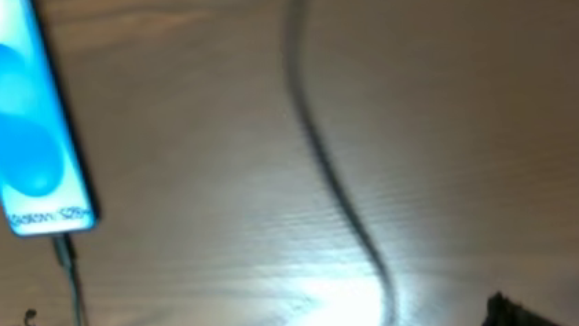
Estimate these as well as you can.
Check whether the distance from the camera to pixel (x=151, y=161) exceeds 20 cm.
yes
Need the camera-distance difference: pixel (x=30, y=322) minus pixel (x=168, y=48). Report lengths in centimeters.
The additional distance from the camera to pixel (x=30, y=322), beyond pixel (x=168, y=48), is 7.3 cm.
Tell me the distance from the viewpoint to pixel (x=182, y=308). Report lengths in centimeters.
In this image, the depth of pixel (x=182, y=308) is roughly 30.0 cm.
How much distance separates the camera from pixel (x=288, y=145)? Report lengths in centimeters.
From the lens, pixel (x=288, y=145) is about 25.9 cm away.
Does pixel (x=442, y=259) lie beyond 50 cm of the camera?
no
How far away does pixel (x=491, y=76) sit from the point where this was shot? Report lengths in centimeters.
In this image, the depth of pixel (x=491, y=76) is roughly 23.3 cm.
